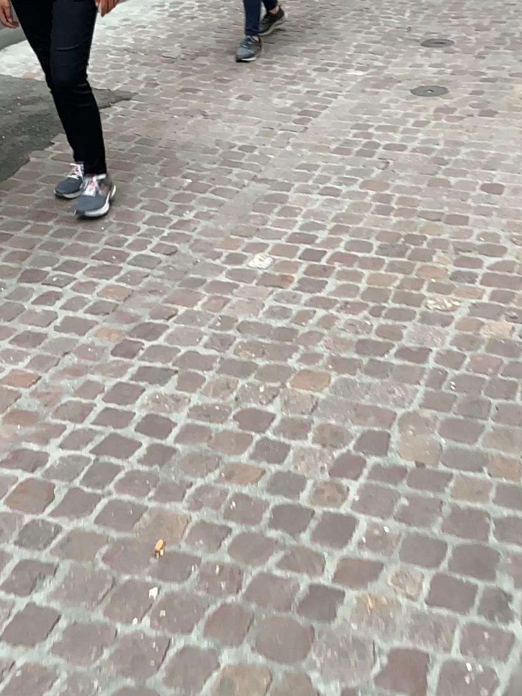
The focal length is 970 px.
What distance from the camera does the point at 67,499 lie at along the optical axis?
2.27 metres

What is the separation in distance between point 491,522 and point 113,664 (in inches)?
33.5

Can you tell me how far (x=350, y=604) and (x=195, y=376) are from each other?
0.94 m

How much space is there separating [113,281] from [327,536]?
4.61ft

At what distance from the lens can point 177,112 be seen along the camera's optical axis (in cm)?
460

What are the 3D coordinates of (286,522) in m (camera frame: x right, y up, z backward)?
(0.06, -0.39, -2.17)

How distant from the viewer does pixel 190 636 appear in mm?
1900

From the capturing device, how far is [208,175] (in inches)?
156

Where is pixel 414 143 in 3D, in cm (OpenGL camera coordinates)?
(68, 90, -421)

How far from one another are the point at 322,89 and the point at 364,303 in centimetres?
220

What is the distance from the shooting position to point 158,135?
4.35m

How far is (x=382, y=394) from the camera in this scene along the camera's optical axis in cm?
258

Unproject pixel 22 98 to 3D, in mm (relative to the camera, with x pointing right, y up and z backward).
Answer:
(-1154, 1208, -4715)

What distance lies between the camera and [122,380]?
2.70m

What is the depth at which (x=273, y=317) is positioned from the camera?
117 inches

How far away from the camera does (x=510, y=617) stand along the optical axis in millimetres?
1888
